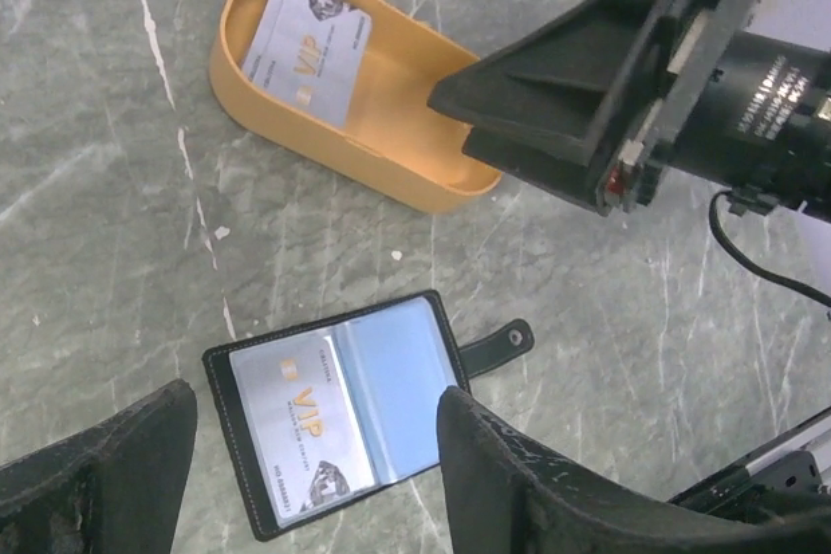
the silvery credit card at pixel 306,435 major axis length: 93 mm
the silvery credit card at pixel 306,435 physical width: 59 mm
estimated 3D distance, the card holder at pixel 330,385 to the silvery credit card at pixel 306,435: 31 mm
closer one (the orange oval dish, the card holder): The card holder
